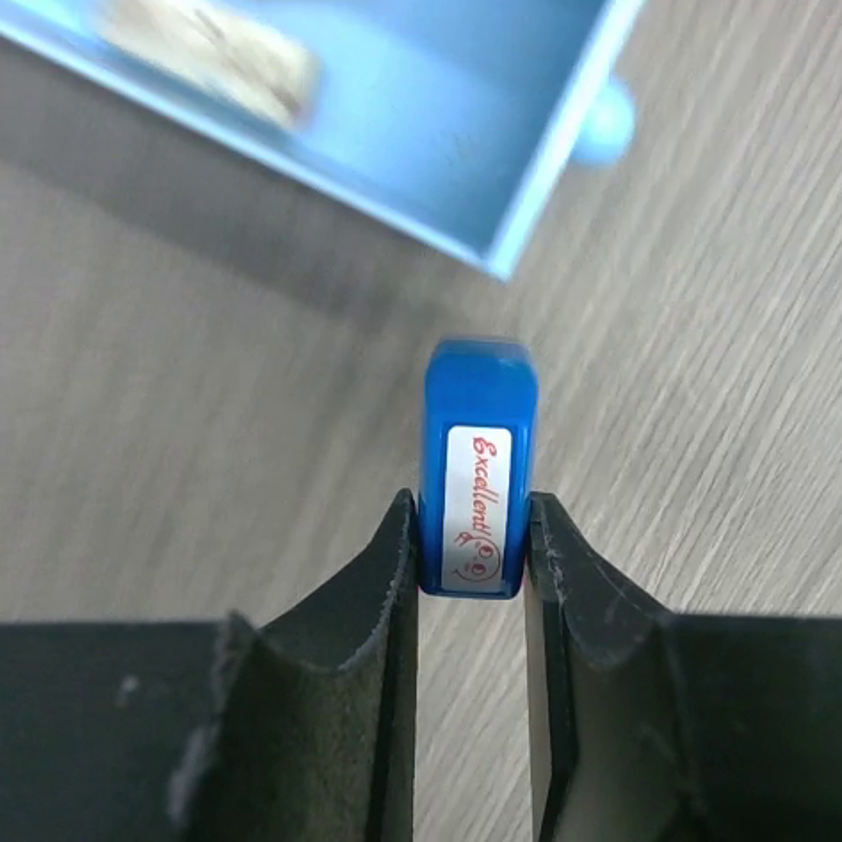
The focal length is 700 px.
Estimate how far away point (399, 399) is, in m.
0.205
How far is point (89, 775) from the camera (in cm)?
3.0
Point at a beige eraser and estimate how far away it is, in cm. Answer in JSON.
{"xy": [228, 54], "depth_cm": 18.1}
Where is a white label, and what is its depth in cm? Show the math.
Pixel: (477, 477)
Opposite edges: (444, 508), (507, 511)
Apparent size = √((507 − 444)² + (511 − 508)²) = 63 px
Real size ≈ 1.1 cm
Depth = focal length × real size / apparent size = 700 × 1.1 / 63 = 12.2 cm
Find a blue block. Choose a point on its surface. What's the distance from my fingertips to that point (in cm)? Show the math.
Where the fingertips would meet: at (480, 504), depth ≈ 14.9 cm
Blue block: at (481, 383), depth ≈ 11.6 cm
Forward = object depth − fingertip depth = 11.6 − 14.9 = -3.3 cm
Right of the fingertips ≈ 0.1 cm
Down from the fingertips ≈ -2.4 cm
Distance = √(forward² + right² + down²) = √((-3.3)² + 0.1² + (-2.4)²) = 4.1 cm
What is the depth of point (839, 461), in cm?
20.8
